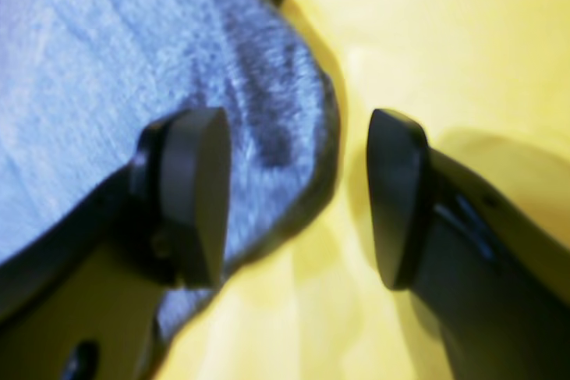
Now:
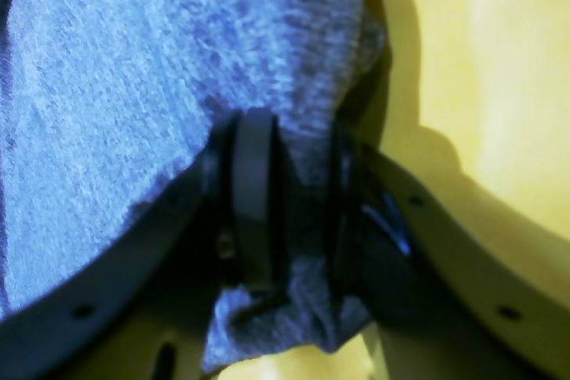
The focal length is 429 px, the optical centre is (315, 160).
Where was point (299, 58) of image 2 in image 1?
[247, 98]
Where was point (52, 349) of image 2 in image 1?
on the gripper
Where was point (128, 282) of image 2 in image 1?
on the gripper
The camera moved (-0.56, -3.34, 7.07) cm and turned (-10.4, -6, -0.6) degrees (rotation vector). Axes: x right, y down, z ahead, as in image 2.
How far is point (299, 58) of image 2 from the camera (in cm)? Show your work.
Match in image 1: (247, 98)
Lens distortion: small
Without the rotation = (247, 98) rotated by (10.4, 6, 0.6) degrees = (292, 16)
Parallax in y = 16 − 58 = -42 px
Pixels from centre = 16 − 160 = -144 px
Depth = (focal length × move down − pixels from centre × move ahead) ÷ parallax = (429 × (-3.34) − (-144) × 7.07) ÷ (-42) = (-1432.86 − (-1018.08)) ÷ (-42) = -414.78 ÷ (-42) = 9.9 cm
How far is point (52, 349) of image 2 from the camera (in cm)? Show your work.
Match in image 1: it moves with the camera, so can't triangulate
Depth by eye ≈ 5.1 cm
